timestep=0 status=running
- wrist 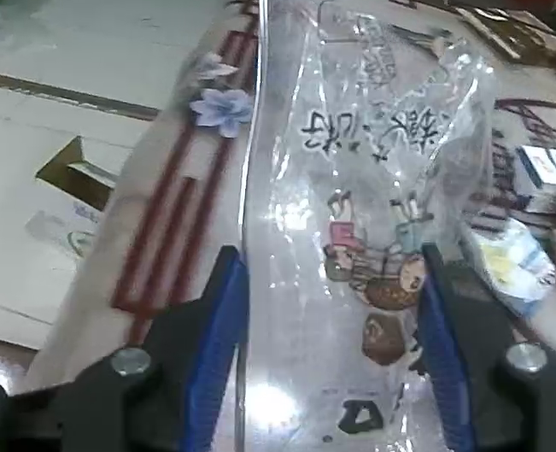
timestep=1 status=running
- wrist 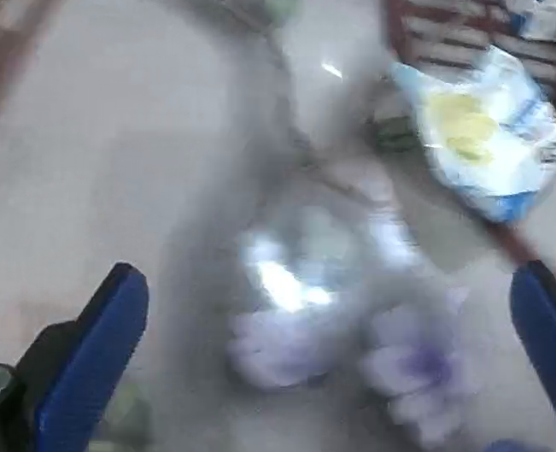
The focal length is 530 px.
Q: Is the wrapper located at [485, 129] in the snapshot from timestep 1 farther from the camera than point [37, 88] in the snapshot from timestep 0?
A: Nope
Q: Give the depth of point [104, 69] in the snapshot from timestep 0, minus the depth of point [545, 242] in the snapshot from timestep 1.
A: 1453 mm
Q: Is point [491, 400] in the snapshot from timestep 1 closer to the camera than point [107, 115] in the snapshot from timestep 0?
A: Yep
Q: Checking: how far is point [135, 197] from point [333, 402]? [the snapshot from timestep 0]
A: Approx. 284 mm
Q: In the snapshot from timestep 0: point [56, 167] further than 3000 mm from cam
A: Nope
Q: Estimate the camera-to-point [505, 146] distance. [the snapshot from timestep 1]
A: Approx. 212 mm
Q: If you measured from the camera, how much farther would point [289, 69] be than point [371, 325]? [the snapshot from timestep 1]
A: Approx. 49 mm
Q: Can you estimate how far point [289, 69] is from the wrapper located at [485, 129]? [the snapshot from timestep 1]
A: Approx. 95 mm
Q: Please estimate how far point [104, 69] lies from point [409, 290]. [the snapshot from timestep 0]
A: Approx. 1750 mm
